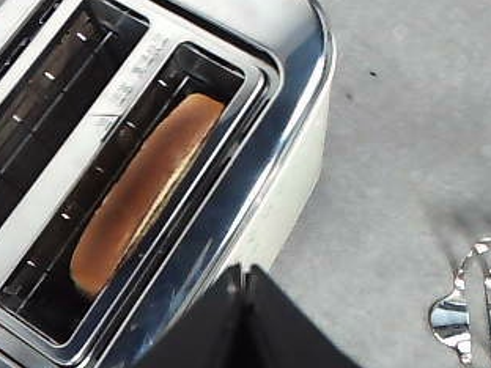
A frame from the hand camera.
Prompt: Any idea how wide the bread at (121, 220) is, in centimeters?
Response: 2.2 centimeters

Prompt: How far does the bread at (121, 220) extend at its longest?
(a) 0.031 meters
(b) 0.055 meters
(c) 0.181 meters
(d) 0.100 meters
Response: (d) 0.100 meters

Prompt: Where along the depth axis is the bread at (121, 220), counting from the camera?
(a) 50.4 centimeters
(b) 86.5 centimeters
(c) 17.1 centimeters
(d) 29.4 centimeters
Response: (d) 29.4 centimeters

